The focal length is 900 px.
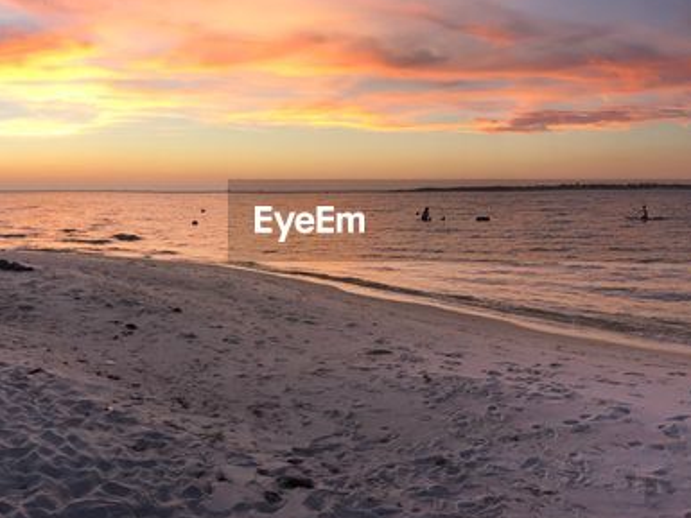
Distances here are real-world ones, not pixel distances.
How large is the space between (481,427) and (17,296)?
11.5m

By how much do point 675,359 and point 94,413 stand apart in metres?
9.65

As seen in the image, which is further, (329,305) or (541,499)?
(329,305)

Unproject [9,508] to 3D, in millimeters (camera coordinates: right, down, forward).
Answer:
(-2520, 1977, 8186)

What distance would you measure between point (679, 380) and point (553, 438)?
402 cm

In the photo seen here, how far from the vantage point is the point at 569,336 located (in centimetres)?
1847

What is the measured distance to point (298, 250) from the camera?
49.5 metres

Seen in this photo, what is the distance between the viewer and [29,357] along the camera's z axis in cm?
1371

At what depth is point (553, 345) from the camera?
16881mm

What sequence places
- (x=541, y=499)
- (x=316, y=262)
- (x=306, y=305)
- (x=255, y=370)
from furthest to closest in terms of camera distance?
(x=316, y=262), (x=306, y=305), (x=255, y=370), (x=541, y=499)

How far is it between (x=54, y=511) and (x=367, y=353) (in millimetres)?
7529

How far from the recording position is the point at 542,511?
8.01 m

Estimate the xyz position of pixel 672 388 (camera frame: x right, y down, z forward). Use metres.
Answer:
(4.72, 1.90, 12.35)

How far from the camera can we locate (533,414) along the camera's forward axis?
10930 millimetres

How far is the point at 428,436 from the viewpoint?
1033cm

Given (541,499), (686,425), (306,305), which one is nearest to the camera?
(541,499)

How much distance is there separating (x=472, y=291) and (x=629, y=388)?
1529 centimetres

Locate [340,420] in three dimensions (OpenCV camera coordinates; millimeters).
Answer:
(47, 1918, 11140)

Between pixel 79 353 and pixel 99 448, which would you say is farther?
pixel 79 353

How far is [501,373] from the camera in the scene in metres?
13.5

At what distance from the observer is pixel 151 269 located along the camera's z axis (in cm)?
2722

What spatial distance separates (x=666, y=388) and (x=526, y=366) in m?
2.48
